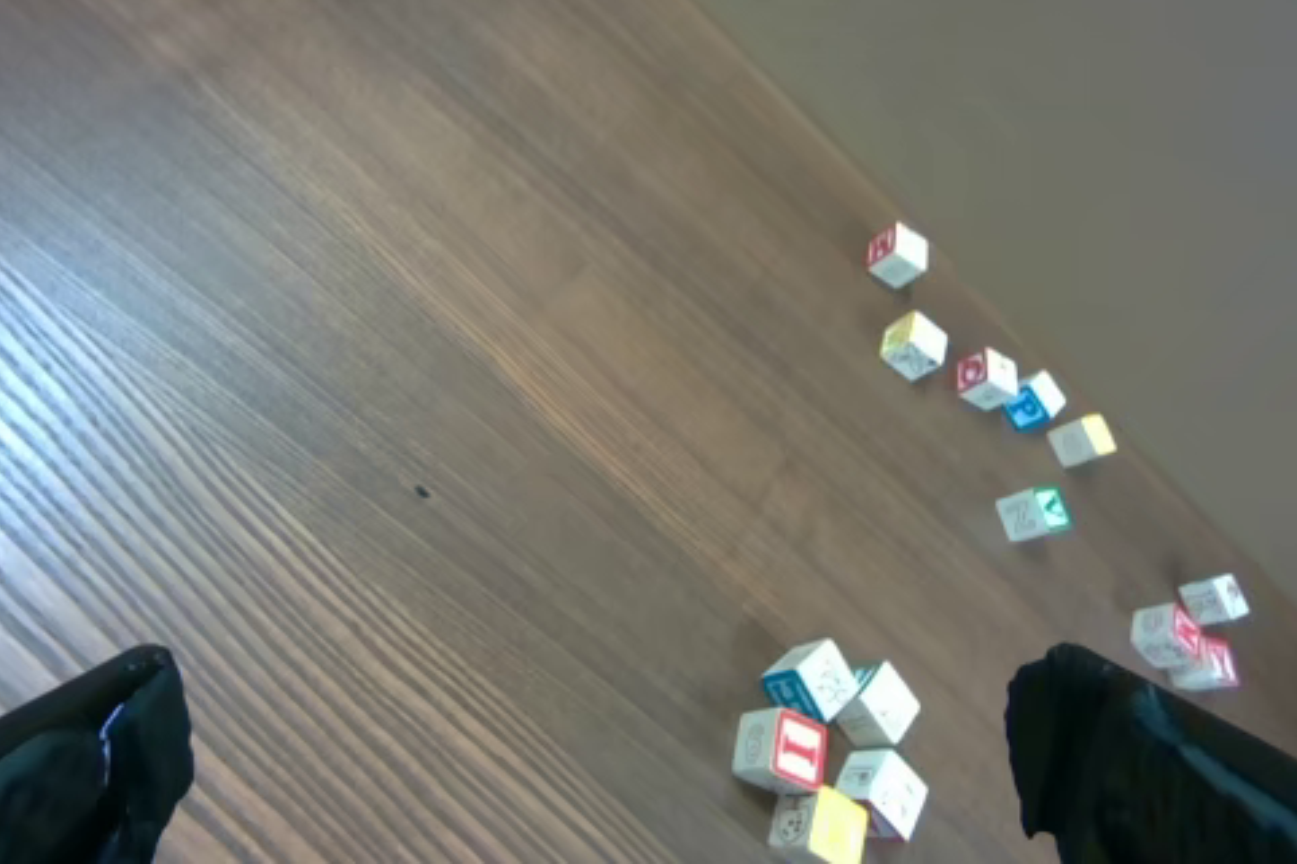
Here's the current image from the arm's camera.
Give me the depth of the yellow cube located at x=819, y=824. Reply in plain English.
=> Approximately 391 millimetres.
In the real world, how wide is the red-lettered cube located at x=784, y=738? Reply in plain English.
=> About 42 millimetres, judging by the image.
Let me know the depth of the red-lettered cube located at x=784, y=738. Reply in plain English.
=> The depth is 398 millimetres.
